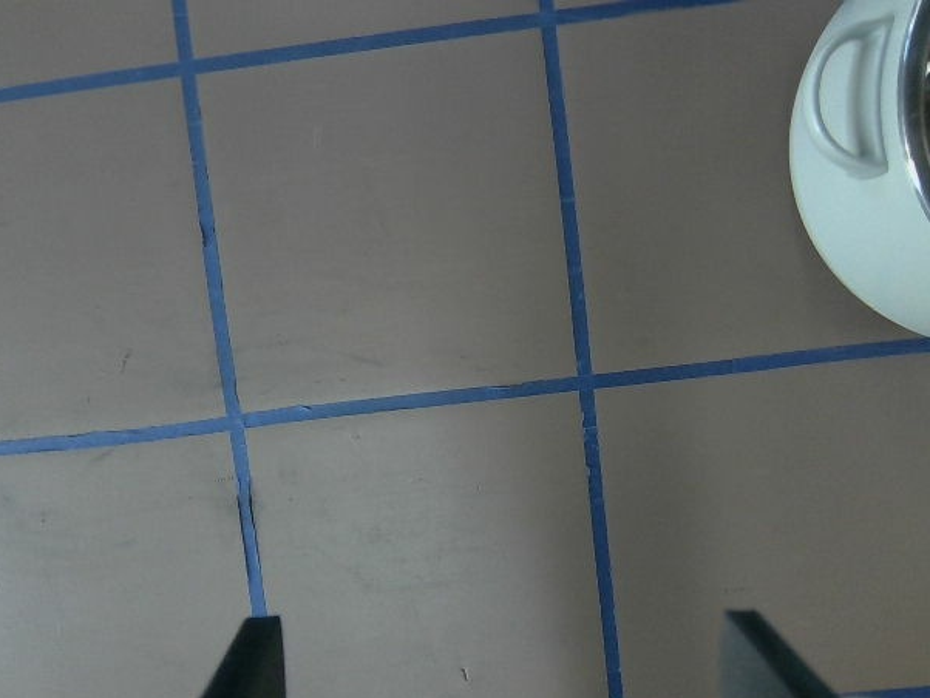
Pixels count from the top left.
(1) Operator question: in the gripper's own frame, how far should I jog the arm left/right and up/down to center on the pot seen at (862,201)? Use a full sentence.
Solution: The in-plane displacement from the gripper axis to the pot seen at (862,201) amounts to 20.8 cm right and 12.4 cm up.
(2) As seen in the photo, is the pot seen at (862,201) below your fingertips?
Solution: No.
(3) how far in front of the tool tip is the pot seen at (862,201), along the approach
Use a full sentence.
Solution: The approach depth from the fingertips to the pot seen at (862,201) is about 22.5 cm.
